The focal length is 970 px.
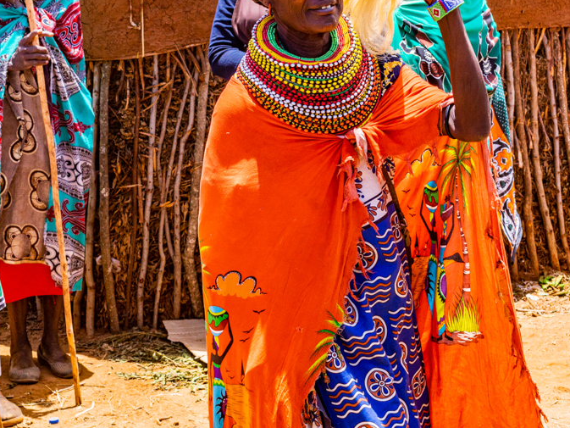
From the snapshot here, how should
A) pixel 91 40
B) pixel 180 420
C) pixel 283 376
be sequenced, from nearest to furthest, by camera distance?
pixel 283 376 < pixel 180 420 < pixel 91 40

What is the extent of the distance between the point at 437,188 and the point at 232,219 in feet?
2.09

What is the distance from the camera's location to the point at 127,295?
6145mm

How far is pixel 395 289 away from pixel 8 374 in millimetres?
3393

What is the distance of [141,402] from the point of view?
5.12 m

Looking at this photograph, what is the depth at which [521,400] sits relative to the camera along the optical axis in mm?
2917

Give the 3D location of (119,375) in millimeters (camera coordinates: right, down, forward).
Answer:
(-938, 918, 5488)

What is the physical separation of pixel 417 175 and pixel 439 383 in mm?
600

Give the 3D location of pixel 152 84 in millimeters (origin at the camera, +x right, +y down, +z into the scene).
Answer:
(-811, -795, 5906)

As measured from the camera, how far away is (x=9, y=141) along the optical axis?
17.0 feet

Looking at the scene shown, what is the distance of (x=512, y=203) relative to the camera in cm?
509

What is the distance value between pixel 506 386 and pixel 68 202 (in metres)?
3.16

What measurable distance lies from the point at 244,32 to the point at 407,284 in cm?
182

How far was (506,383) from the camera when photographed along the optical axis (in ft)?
9.53

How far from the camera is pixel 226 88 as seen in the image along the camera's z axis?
2.66 meters

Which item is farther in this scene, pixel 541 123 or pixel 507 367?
pixel 541 123

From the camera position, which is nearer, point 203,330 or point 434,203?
point 434,203

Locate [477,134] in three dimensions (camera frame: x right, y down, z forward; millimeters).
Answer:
(509, -211, 2592)

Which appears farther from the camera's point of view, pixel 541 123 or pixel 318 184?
pixel 541 123

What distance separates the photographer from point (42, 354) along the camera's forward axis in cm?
555

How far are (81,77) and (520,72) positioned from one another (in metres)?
2.97

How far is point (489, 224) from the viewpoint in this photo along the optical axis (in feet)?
9.54

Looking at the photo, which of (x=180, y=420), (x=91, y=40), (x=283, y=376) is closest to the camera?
(x=283, y=376)
